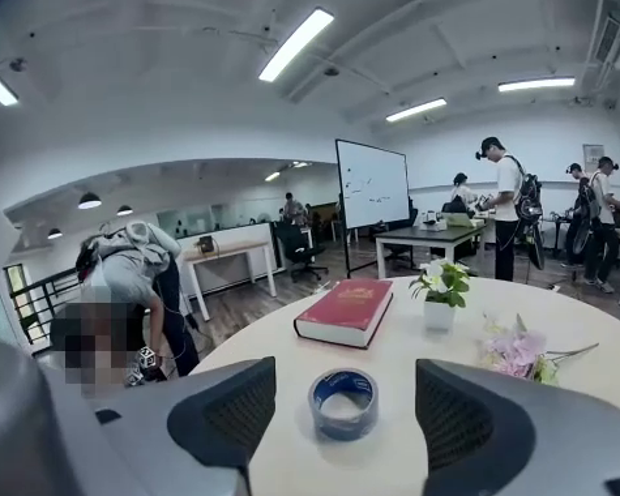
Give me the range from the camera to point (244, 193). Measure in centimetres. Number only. 486
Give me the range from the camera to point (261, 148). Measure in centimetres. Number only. 346
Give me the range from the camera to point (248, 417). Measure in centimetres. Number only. 6
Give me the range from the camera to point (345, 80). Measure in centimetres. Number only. 305
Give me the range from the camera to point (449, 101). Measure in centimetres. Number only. 315
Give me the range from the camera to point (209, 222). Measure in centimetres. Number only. 433
